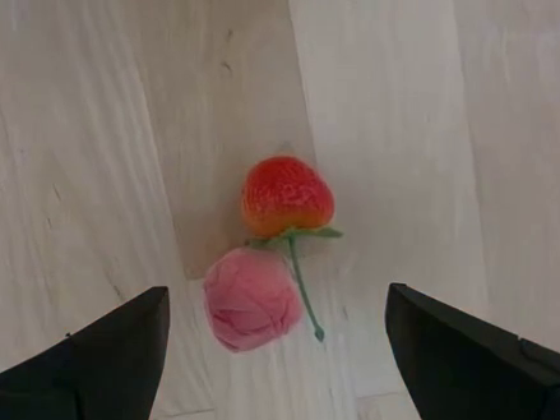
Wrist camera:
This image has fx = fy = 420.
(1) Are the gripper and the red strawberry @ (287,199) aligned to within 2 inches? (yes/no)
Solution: Yes
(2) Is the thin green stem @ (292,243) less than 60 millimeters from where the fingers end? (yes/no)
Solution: Yes
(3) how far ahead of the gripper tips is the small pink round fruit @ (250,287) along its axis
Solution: 0.7 centimeters
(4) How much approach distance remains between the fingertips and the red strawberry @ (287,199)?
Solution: 1.5 centimeters
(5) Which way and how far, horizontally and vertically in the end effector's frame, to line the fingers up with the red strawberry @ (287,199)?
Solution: Right by 0.4 centimeters, up by 2.4 centimeters
